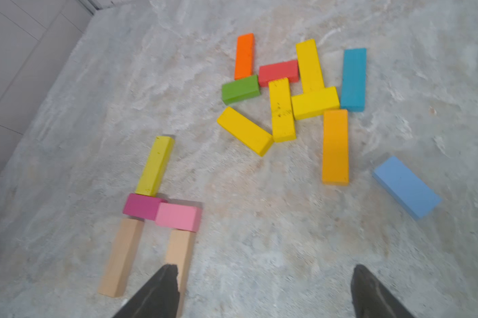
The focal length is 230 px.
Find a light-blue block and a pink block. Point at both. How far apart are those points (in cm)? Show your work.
Light-blue block: pixel (403, 185), depth ~ 24.3 cm
Pink block: pixel (182, 217), depth ~ 30.4 cm
Gap across the image ~ 26.2 cm
Depth gap = 30.4 - 24.3 = 6.1 cm
Distance = sqrt(gap across the image**2 + depth gap**2) = sqrt(26.2**2 + 6.1**2) = 26.9 cm
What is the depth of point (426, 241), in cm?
23.0
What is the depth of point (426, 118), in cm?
27.7
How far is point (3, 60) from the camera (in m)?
0.533
